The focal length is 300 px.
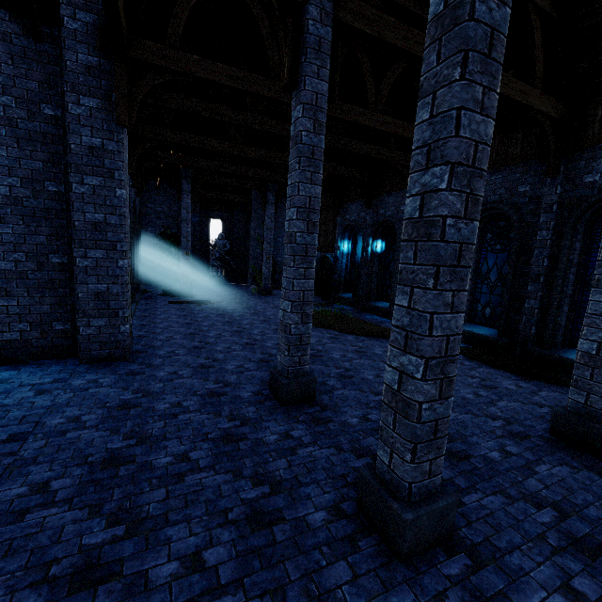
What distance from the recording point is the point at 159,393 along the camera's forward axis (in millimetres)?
5754

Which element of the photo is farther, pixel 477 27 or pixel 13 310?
pixel 13 310

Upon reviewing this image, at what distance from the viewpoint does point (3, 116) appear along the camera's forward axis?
19.9 feet

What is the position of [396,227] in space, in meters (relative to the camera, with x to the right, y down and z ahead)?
(4.26, -3.29, 13.42)

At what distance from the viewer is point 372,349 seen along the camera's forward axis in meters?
9.41

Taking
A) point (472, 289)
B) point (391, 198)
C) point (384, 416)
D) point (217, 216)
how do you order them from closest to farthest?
point (384, 416) < point (472, 289) < point (391, 198) < point (217, 216)

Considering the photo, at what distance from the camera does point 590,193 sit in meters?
7.56

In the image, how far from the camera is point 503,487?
385 cm

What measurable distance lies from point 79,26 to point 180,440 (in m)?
8.05

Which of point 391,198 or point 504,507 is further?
point 391,198

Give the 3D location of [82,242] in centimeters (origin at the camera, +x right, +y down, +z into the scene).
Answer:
(-475, -128, 653)

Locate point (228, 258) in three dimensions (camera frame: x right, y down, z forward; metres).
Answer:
(-5.72, -3.36, 23.62)

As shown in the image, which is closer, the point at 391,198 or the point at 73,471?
the point at 73,471

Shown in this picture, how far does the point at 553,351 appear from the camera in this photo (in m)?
8.13

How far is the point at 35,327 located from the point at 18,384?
4.99 feet

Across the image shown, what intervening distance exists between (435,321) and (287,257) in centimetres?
331

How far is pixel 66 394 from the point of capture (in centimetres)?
550

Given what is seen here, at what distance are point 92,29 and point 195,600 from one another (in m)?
9.26

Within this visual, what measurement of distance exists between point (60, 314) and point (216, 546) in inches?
261

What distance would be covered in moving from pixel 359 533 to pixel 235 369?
4.69 m

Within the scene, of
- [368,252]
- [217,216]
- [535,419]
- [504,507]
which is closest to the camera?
[504,507]

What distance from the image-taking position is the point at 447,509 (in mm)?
2939

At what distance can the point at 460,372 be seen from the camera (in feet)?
25.7
